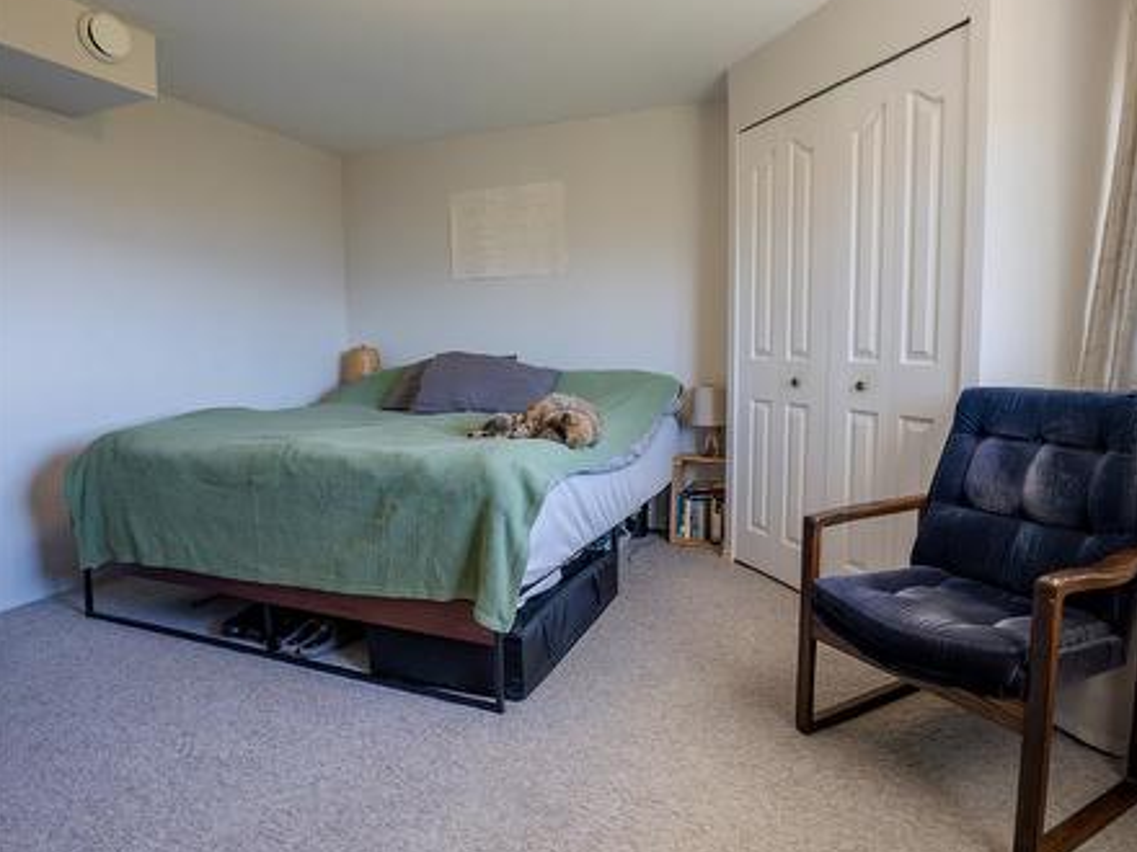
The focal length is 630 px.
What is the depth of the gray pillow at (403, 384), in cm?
341.7
